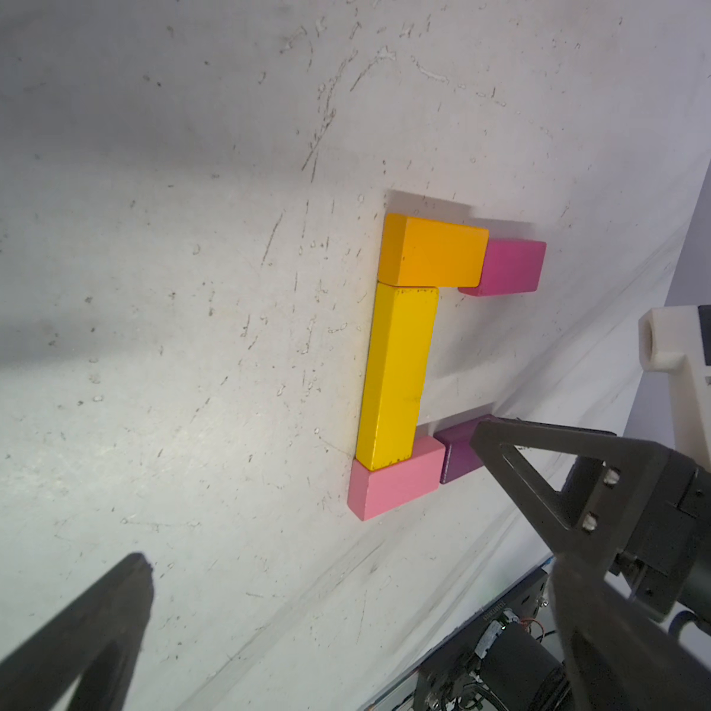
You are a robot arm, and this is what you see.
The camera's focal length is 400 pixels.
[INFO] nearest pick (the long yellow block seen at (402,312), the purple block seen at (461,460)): long yellow block
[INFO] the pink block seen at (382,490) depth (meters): 0.217
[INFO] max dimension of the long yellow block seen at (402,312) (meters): 0.089
